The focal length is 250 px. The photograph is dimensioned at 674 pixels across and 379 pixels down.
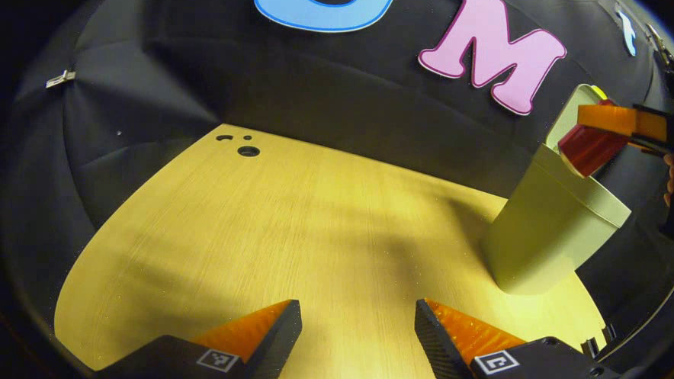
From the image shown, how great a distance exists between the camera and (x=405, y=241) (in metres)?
0.433

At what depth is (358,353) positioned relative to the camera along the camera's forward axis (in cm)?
22.2

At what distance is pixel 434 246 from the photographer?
0.441 metres

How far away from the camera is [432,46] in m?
0.429

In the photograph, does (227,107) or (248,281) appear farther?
(227,107)

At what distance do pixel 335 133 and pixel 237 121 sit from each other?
0.283 meters

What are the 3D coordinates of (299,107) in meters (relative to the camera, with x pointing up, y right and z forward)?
(0.237, -0.098, 0.585)

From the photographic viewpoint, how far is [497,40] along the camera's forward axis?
0.377 metres

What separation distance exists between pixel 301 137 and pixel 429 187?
39.9cm

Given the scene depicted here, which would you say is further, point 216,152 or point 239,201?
point 216,152

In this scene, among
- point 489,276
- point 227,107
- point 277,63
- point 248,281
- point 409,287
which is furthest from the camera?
point 227,107

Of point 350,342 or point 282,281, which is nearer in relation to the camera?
point 350,342

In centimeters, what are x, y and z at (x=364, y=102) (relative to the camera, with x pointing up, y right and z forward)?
(24.0, 6.4, 55.7)

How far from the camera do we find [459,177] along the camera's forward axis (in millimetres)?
681

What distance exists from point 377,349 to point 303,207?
29.9 centimetres

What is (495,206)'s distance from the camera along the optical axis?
27.97 inches

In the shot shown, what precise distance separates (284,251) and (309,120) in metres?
0.408

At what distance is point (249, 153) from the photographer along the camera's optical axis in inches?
22.53

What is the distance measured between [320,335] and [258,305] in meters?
0.084

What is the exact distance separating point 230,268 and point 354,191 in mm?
335

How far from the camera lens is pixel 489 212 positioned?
64.9 cm

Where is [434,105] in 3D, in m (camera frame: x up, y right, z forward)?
(0.236, 0.233, 0.533)

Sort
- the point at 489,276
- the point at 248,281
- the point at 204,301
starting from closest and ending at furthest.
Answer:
the point at 204,301
the point at 248,281
the point at 489,276
